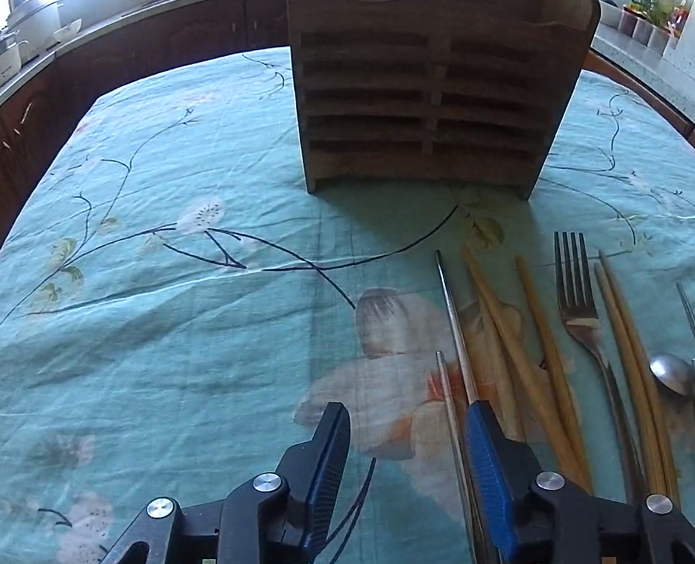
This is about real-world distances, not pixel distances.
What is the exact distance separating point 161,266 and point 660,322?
283mm

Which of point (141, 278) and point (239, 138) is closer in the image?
point (141, 278)

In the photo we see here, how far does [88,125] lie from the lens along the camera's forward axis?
0.33 m

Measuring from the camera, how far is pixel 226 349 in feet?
0.53

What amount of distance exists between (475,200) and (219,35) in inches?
40.73

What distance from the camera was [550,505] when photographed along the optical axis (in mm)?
64

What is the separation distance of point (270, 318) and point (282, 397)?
3.9 cm

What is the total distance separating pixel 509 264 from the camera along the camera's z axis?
7.51 inches

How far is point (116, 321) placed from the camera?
173 millimetres

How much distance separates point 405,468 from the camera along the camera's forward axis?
5.11 inches

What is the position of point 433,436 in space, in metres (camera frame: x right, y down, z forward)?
(0.032, 0.059, 0.137)

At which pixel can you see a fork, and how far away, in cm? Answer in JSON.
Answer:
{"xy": [578, 291], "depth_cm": 17.9}

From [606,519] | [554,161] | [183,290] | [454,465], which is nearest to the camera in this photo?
[606,519]

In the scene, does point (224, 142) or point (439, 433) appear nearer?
point (439, 433)

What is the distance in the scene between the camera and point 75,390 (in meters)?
0.15

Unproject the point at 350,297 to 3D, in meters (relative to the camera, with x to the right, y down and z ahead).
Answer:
(0.001, 0.007, 0.179)

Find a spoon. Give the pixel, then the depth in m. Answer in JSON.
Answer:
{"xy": [674, 375], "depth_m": 0.143}

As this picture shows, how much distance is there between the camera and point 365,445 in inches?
5.36

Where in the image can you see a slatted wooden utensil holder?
(439, 98)

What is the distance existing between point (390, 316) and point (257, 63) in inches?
14.44
